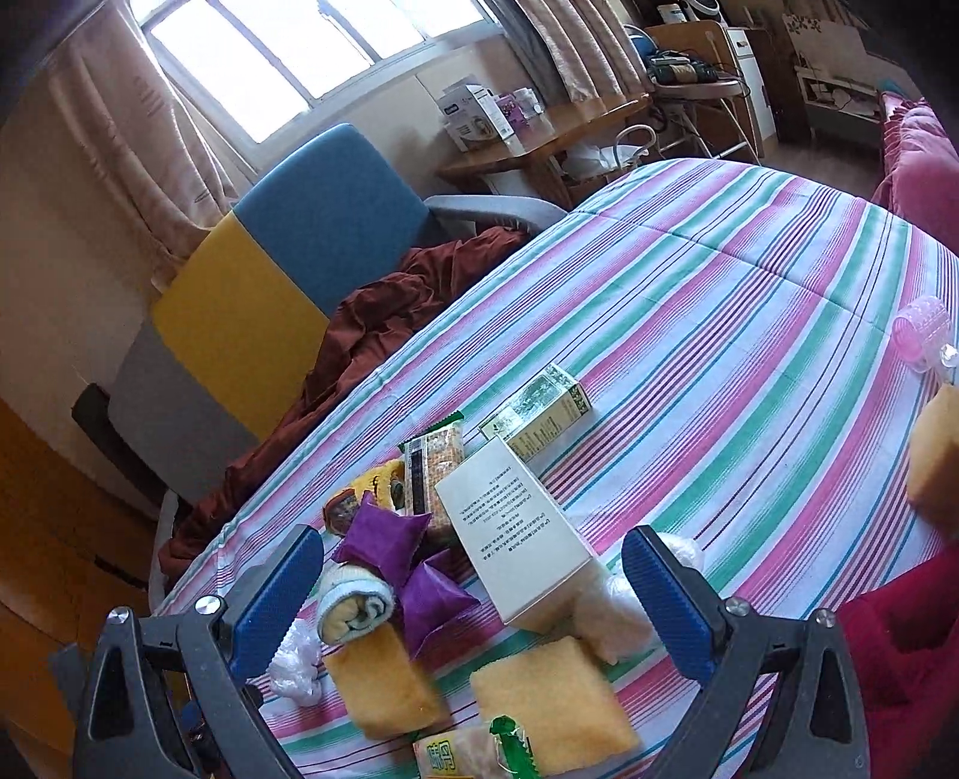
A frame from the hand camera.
> Horizontal position check: is the purple packet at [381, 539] right or left of the white carton at [531, 558] in the image?
left
> Would you say the white carton at [531, 558] is wider than 2 centimeters? Yes or no?
yes
> How must the cloth at [391, 309] translate in the camera frame (left/right, up/down, forward/back) to arrive where the white carton at [531, 558] is? Use cm. Roughly is fine. Positive means left and down and forward.
(-16, +24, -42)
> With the cloth at [391, 309] as the fixed target, is the purple packet moved down or up in the image?
up
> With respect to the camera, is the cloth at [391, 309] moved farther or closer when it's brought to the purple packet?
closer
